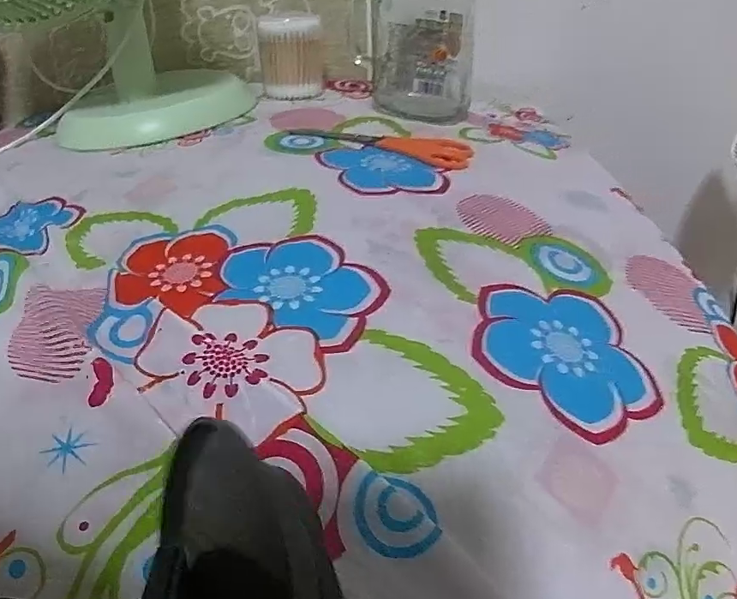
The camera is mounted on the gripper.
Q: How far off is the green desk fan at (132,51) from whoever took this picture (m)? Round it.
A: 0.37
Q: Depth reading at the cotton-swab jar at (290,55) (m)? Round it.
A: 0.42
Q: How much distance lies between the cotton-swab jar at (290,55) and the green desk fan at (132,51), point to point (m)? Round it.
A: 0.13
Q: If I'm looking through this camera, how far away is pixel (158,473) (m)? Round it.
A: 0.14
Q: Calculate the distance from pixel (158,473) to pixel (349,13). In m, please. Round it.
A: 0.48
